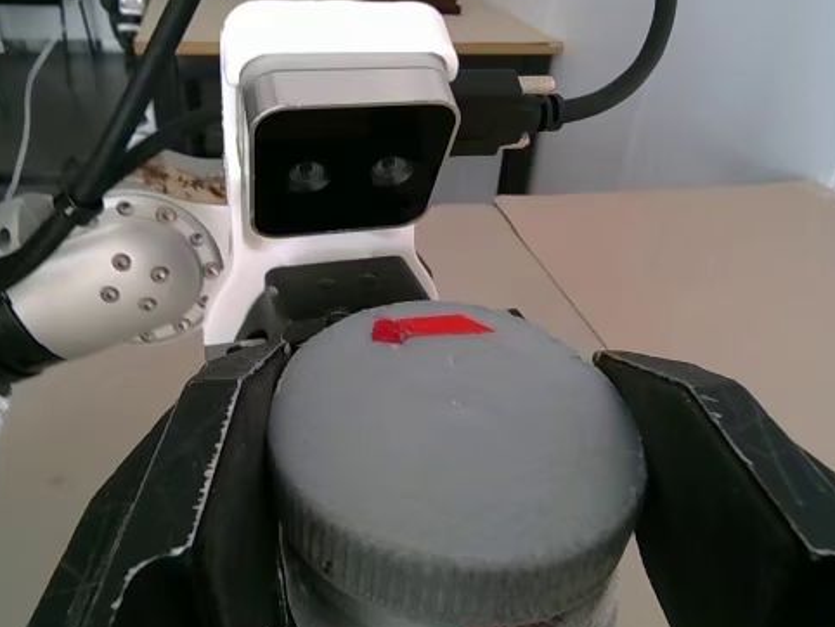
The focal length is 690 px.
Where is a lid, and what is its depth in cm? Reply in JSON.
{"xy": [456, 437], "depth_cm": 8.1}
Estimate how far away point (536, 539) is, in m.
0.071
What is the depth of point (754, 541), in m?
0.063
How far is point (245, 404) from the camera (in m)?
0.079
